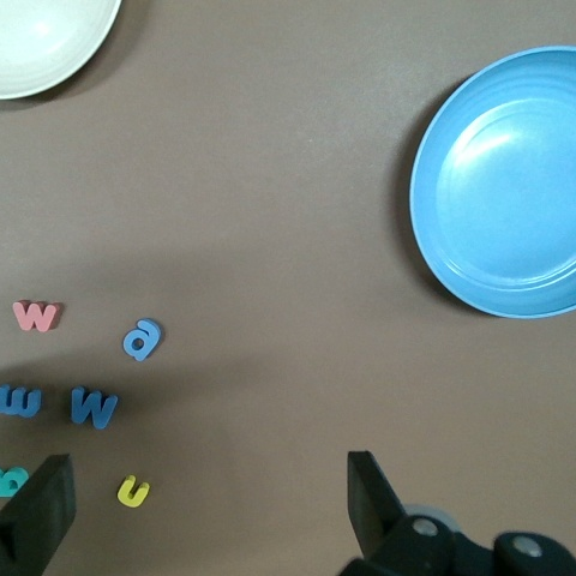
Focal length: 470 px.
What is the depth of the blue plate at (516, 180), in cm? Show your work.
Actual size: about 19.3 cm
Edges: (517, 54), (517, 317)
Size in pixels = 317 - 54 = 263 px
Depth = focal length * actual size / size in pixels = 470 * 19.3 / 263 = 34.5 cm
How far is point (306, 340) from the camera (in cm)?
39.3
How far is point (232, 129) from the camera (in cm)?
36.0
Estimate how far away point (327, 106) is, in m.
0.356
